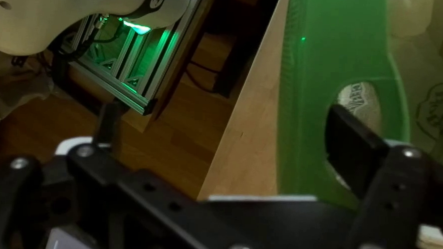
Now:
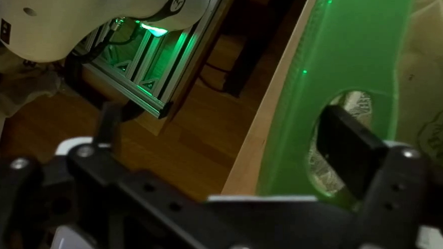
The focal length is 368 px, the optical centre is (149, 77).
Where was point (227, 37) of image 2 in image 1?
[214, 37]
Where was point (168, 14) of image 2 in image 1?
[148, 11]
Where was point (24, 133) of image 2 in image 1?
[18, 136]
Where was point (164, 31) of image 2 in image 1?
[147, 29]
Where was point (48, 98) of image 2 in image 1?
[41, 101]
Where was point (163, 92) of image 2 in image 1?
[147, 89]
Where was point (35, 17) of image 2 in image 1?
[10, 10]
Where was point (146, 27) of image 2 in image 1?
[129, 25]
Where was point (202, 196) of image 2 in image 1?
[196, 194]
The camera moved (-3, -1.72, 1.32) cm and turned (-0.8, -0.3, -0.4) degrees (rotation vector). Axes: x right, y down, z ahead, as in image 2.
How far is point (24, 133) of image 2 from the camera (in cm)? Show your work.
Same point in image 1: (18, 136)
Lens distortion: small
Without the rotation = (18, 136) rotated by (0.8, 0.3, 0.4) degrees = (20, 130)
Shift in x = 20 - 24 = -4 px, too small to triangulate
Depth ≈ 222.3 cm
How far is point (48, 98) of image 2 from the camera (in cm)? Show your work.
Same point in image 1: (41, 101)
Lens distortion: small
Without the rotation = (41, 101) rotated by (0.8, 0.3, 0.4) degrees = (43, 95)
Shift in x = 43 - 48 = -5 px, too small to triangulate
Depth ≈ 210.2 cm
